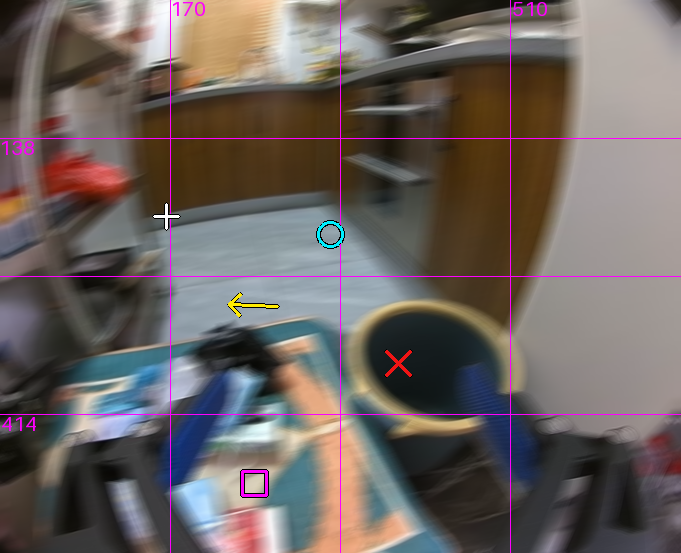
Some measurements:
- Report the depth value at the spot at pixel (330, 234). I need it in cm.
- Looking through the camera, the spot at pixel (330, 234) is about 142.0 cm away.
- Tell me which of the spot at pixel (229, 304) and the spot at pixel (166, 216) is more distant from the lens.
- Seen from the camera, of the spot at pixel (229, 304) and the spot at pixel (166, 216) the further one is the spot at pixel (166, 216).
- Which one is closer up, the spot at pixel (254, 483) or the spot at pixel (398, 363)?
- The nearer to the camera, of the spot at pixel (254, 483) and the spot at pixel (398, 363), is the spot at pixel (254, 483).
